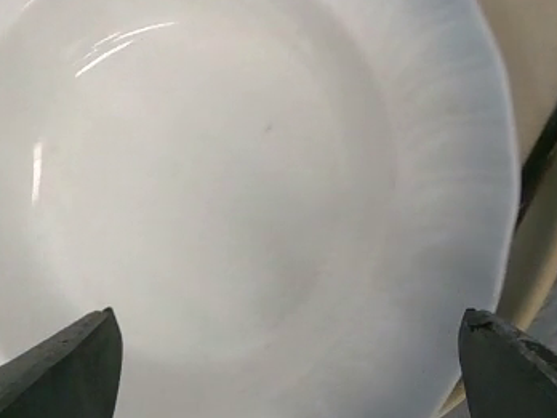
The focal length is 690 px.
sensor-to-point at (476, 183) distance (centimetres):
16.6
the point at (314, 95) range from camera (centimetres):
19.7
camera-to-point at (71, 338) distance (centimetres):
12.2
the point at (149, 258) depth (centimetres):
22.4
